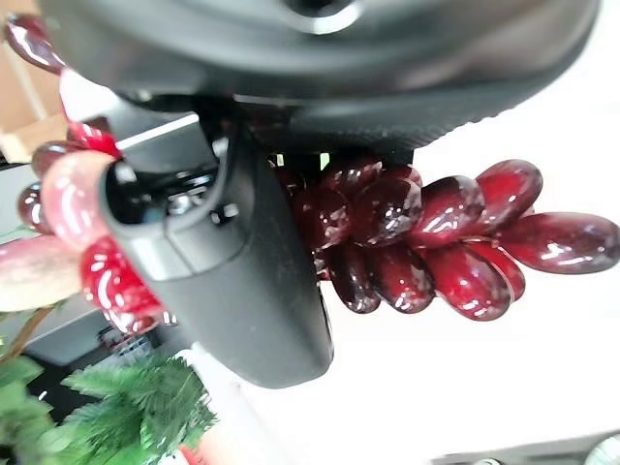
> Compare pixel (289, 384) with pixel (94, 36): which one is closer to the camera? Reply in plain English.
Pixel (94, 36) is closer.
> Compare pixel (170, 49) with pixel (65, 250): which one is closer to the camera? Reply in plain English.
Pixel (170, 49) is closer.
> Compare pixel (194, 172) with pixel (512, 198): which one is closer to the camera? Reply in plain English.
Pixel (194, 172) is closer.
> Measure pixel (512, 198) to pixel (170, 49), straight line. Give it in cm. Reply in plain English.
Best guess: 11.3 centimeters.
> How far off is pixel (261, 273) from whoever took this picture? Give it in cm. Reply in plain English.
Its depth is about 6.4 centimeters.
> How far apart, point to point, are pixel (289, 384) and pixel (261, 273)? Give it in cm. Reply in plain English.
~5.0 centimeters
